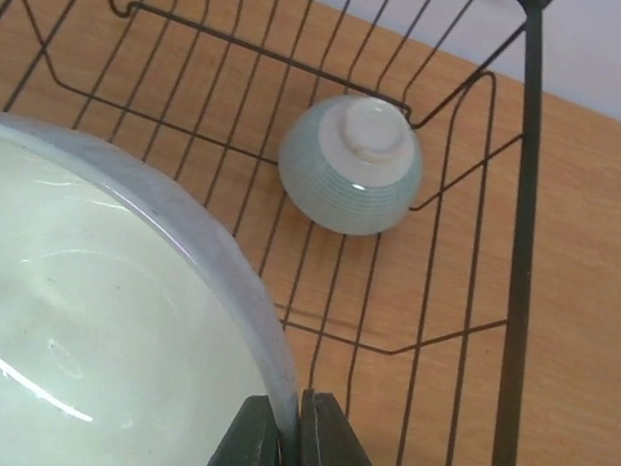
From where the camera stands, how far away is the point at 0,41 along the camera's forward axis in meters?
0.39

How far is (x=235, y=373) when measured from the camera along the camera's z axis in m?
0.12

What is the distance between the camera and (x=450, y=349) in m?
0.39

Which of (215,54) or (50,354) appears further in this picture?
(215,54)

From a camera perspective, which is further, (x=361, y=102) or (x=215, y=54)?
(x=215, y=54)

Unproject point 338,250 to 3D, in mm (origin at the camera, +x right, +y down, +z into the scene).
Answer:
(22, 14, 400)

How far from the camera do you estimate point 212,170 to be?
39.5 cm

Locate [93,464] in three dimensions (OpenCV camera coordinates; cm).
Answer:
(-6.0, 6.4, 13.5)

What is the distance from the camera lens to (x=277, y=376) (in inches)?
3.12

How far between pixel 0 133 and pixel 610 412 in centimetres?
47.1

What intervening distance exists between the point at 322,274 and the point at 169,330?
0.855 feet

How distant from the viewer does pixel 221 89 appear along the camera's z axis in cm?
42.6

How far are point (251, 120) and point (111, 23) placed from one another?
14.6cm

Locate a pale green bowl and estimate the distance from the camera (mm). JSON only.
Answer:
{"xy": [350, 166], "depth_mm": 345}

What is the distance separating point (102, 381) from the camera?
0.14m

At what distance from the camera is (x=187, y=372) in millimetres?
132

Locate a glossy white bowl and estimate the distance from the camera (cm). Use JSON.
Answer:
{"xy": [45, 363], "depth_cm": 13.6}

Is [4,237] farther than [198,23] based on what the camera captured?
No

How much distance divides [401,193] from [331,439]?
304 millimetres
